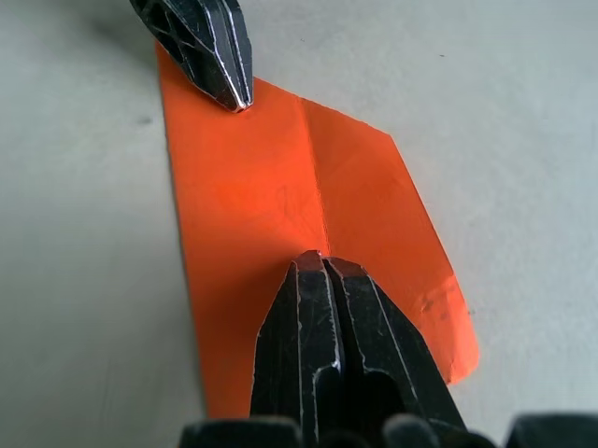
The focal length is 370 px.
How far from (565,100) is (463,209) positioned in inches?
3.55

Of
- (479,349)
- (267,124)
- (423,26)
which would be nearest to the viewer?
(479,349)

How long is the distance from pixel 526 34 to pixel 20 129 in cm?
22.7

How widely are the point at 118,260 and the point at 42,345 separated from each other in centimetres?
2.8

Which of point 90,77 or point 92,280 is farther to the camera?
point 90,77

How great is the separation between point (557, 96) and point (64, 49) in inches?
8.28

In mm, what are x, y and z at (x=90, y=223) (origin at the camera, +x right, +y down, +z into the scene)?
(-64, 1, 112)

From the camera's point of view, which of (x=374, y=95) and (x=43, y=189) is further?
(x=374, y=95)

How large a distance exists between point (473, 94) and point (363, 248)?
96 mm

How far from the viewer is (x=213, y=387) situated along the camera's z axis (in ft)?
0.30

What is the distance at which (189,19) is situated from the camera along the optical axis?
0.11 m

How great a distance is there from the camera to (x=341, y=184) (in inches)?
4.74

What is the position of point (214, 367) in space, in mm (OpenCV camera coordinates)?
(-22, 37, 93)

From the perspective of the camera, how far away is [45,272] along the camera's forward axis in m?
0.10

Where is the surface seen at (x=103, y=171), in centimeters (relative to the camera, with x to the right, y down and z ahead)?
(-6.5, -1.7, 12.0)

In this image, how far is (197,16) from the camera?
0.11 metres

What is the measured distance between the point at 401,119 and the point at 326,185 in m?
0.05

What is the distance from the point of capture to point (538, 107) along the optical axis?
159mm

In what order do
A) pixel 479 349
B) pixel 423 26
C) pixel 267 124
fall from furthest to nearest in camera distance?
1. pixel 423 26
2. pixel 267 124
3. pixel 479 349

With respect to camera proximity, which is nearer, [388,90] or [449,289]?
[449,289]

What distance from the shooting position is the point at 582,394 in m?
0.10

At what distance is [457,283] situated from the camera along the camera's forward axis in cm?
11.1

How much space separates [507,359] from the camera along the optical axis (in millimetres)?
105
